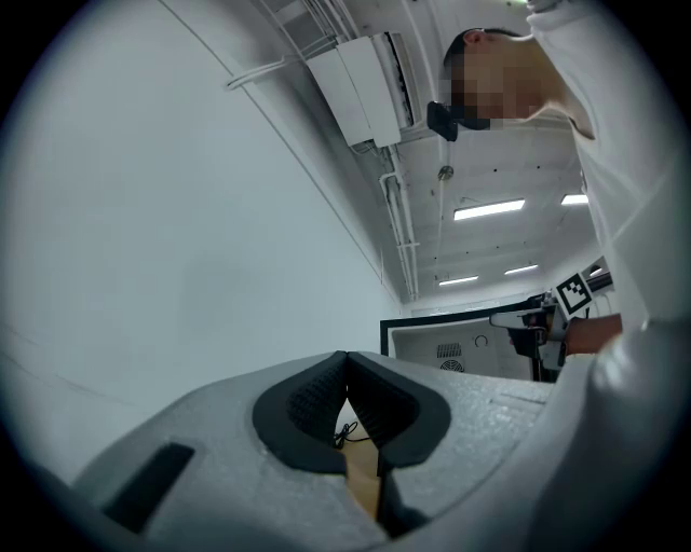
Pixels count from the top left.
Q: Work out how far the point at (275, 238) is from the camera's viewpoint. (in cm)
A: Approx. 64.1 centimeters
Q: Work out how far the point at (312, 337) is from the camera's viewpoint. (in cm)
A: Approx. 76.9 centimeters
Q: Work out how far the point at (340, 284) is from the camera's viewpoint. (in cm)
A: Approx. 116.5 centimeters
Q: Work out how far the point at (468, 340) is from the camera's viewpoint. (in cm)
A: Approx. 48.5 centimeters
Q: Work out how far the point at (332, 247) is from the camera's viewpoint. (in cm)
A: Approx. 111.9 centimeters
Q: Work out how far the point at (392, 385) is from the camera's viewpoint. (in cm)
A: Approx. 6.6 centimeters
